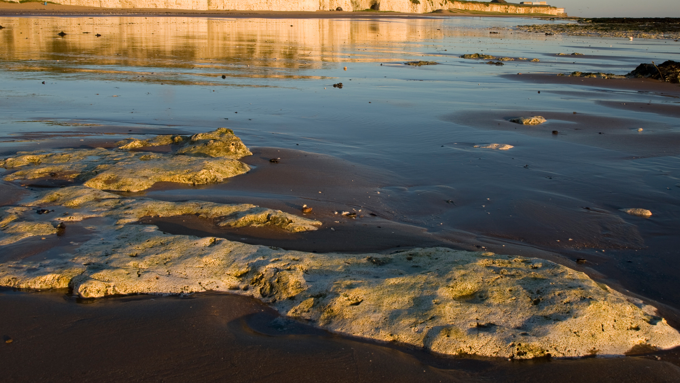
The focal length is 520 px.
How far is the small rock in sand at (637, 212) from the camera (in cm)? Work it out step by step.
Opposite edges: (619, 209), (651, 214)
Physical size ≈ 30.1 cm
Apparent size = √((651 - 619)² + (214 - 209)²) = 32 px
Distance = focal length · physical size / apparent size = 520 · 30.1 / 32 = 489.1 cm
